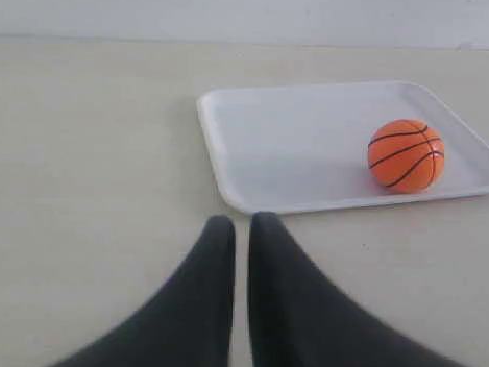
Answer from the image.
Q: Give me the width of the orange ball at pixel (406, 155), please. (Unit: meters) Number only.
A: 0.058
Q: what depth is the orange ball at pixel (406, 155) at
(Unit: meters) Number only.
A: 0.406
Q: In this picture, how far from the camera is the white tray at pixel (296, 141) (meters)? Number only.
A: 0.487
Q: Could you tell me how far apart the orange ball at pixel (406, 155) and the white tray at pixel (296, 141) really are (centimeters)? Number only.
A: 11.3
